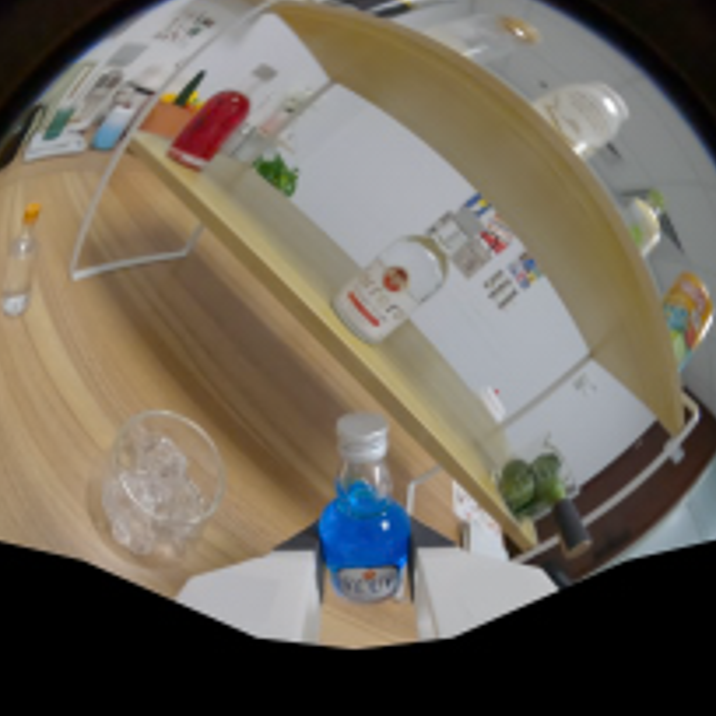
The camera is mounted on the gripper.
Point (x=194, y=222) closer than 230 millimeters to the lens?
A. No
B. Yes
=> A
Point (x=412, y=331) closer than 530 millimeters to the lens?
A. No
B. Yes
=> B
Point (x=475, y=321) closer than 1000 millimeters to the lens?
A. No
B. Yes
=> A
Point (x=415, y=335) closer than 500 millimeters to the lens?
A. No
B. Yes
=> B
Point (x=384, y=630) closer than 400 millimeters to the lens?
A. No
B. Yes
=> B
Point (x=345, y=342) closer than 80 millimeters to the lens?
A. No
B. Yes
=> A
